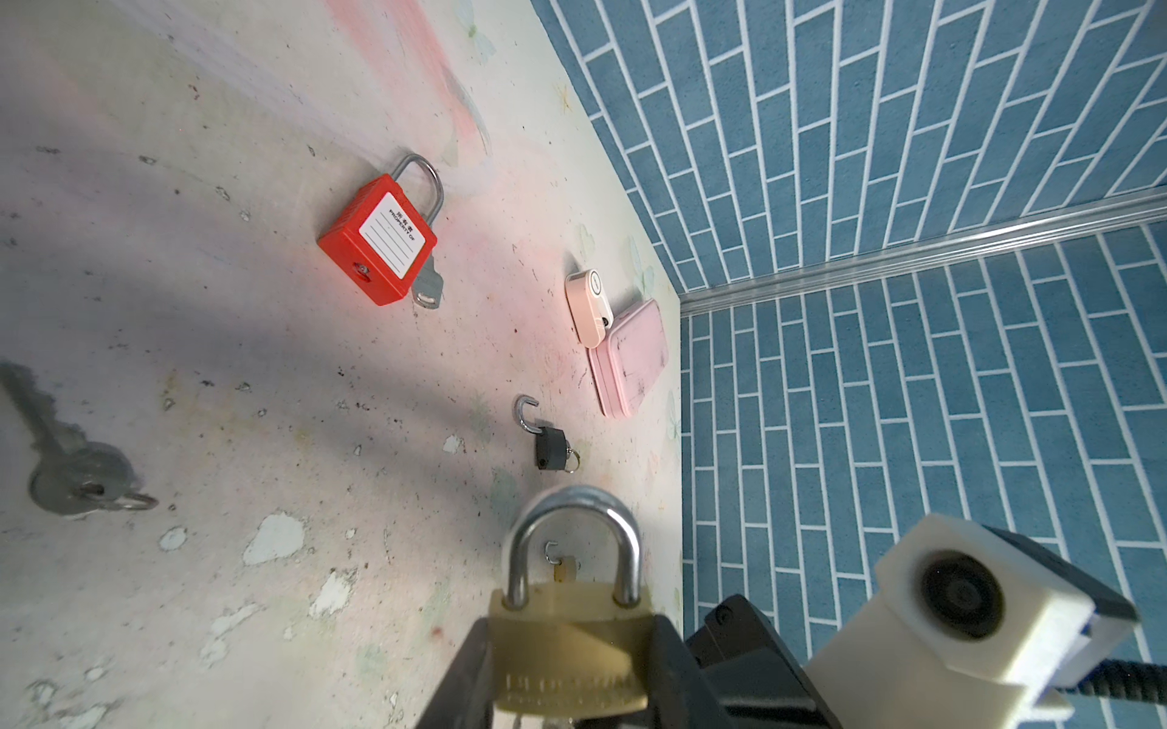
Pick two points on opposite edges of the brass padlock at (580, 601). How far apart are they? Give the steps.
Physical size ≈ 3.4 cm
Opposite edges: (491, 596), (650, 606)
Apparent size = sqrt((650 - 491)^2 + (606 - 596)^2) = 159 px
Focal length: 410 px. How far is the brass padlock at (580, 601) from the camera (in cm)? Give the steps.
Depth = focal length * physical size / apparent size = 410 * 3.4 / 159 = 8.8 cm
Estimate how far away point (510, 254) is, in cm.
32.0
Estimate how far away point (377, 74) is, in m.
0.226
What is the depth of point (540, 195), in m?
0.370
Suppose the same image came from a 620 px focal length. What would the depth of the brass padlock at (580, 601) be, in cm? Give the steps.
Depth = focal length * physical size / apparent size = 620 * 3.4 / 159 = 13.3 cm
